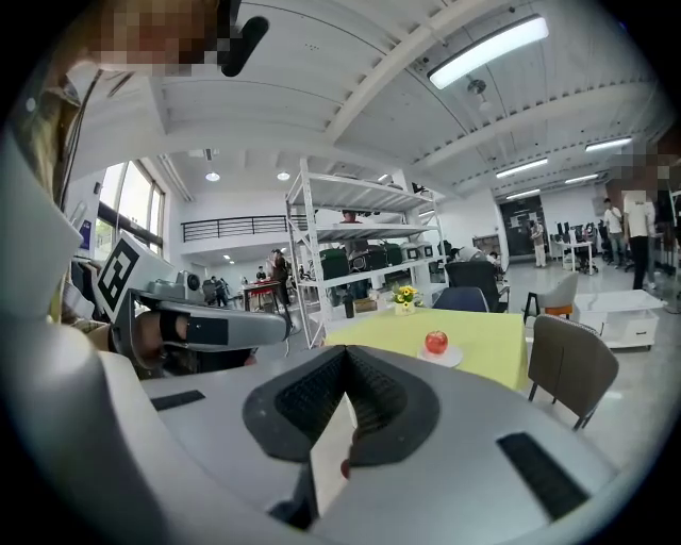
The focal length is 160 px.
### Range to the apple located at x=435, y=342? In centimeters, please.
47.1 cm

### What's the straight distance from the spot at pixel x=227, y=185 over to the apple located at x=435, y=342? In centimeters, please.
812.0 cm

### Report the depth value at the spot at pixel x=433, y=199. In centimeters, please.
213.8 cm

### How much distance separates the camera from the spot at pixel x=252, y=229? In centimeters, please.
630.9 cm

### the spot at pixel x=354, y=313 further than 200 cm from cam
Nope

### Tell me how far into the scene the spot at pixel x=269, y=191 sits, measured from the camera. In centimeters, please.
668.8 cm

